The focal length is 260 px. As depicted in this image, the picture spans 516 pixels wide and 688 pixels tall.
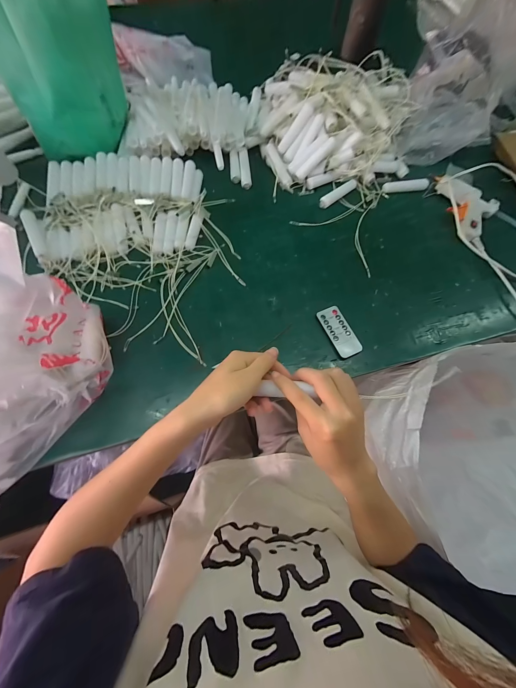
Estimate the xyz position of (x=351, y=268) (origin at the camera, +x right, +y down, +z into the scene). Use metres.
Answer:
(0.164, -0.133, 0.456)

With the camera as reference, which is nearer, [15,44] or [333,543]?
[333,543]

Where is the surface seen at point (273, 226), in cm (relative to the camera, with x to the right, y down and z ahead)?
(3.0, -21.8, 48.0)

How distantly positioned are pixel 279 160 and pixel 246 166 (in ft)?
0.22

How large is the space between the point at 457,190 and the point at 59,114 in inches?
28.94

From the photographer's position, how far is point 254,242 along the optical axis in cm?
46.7

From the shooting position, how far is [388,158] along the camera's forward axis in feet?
1.76

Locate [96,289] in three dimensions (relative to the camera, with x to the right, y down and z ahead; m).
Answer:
(-0.259, -0.087, 0.417)

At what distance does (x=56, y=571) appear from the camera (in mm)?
233

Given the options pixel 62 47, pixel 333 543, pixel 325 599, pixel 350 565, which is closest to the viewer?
pixel 325 599

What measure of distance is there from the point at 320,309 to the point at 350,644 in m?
0.36

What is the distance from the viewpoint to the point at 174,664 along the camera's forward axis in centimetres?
20.1

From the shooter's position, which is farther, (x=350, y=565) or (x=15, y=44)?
(x=15, y=44)

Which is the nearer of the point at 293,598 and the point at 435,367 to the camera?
the point at 293,598

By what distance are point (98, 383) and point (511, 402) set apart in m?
0.76

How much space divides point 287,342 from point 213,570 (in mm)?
294

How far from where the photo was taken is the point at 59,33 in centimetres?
37.9

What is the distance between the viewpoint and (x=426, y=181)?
51.5 cm

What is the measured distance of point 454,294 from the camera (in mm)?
446

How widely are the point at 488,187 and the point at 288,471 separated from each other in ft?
2.43

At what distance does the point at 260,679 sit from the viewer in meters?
0.17

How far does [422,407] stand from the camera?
1.190ft

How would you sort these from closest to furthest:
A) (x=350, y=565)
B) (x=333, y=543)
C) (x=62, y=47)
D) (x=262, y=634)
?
1. (x=262, y=634)
2. (x=350, y=565)
3. (x=333, y=543)
4. (x=62, y=47)
